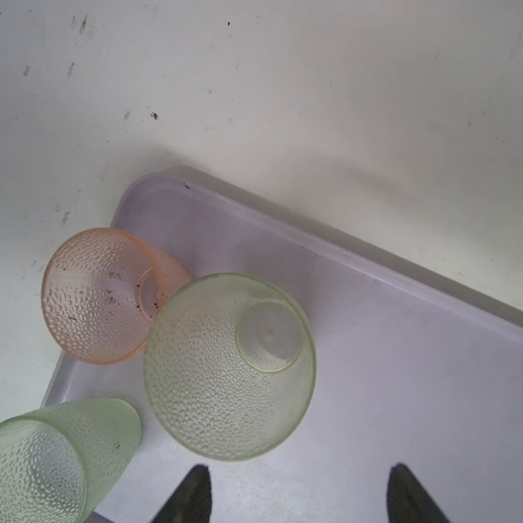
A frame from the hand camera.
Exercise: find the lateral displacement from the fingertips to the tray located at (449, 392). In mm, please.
113 right
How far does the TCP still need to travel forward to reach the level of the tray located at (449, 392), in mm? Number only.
128
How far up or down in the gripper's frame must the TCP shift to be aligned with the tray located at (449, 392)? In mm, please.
90 down
